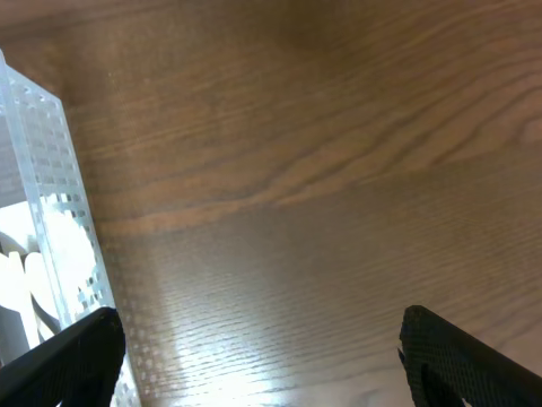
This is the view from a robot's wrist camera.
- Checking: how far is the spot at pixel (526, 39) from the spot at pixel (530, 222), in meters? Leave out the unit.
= 0.159
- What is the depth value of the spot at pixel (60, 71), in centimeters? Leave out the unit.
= 31.2
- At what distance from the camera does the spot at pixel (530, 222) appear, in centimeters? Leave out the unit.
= 32.9
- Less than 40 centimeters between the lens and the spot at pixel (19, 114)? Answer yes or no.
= yes
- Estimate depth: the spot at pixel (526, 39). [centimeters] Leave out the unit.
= 32.3
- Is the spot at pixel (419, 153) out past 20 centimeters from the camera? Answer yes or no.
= yes
